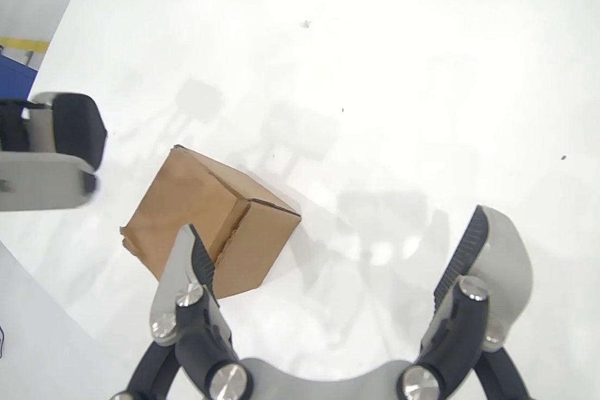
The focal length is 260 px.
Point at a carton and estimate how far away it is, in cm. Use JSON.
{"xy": [205, 221], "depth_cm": 15.8}
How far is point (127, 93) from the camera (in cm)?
33.3
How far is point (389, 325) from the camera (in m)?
0.201
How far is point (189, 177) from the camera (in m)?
0.170
